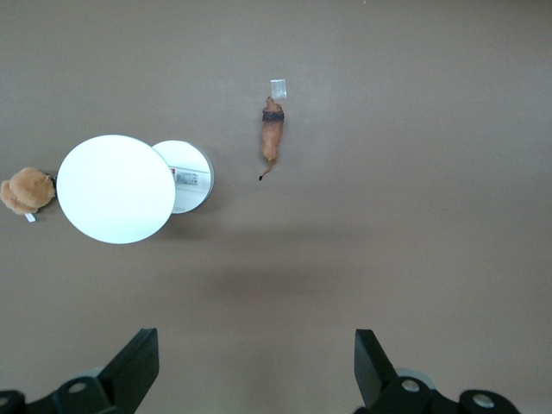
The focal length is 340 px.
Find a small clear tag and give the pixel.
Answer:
[278, 89]

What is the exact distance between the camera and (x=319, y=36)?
0.543 m

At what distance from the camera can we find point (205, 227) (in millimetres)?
590

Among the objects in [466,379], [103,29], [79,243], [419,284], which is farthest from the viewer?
[466,379]

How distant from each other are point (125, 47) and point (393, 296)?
63.5cm

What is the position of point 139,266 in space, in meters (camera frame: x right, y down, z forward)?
(-0.250, 0.099, 0.596)

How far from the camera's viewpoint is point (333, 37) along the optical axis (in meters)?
0.544

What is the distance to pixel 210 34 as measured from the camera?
534 millimetres

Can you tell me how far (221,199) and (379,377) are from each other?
494 mm

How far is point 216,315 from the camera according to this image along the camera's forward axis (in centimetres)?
61.9

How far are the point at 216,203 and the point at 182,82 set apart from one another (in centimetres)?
20.7

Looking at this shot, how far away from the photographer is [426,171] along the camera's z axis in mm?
589

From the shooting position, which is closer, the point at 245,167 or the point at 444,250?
the point at 245,167

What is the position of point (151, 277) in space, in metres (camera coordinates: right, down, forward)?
(-0.230, 0.120, 0.601)

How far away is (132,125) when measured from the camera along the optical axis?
0.554 metres

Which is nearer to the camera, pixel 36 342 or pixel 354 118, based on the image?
pixel 354 118

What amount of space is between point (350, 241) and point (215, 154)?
0.284m

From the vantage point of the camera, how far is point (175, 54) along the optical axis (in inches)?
21.18
